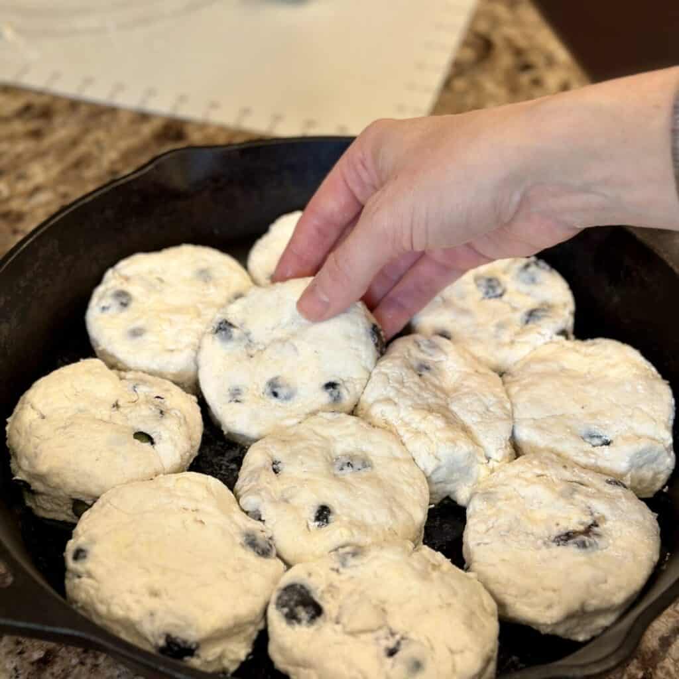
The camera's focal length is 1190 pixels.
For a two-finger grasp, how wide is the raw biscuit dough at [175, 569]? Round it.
0.07 meters.
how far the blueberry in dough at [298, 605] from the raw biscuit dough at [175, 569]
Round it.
0.04 meters.
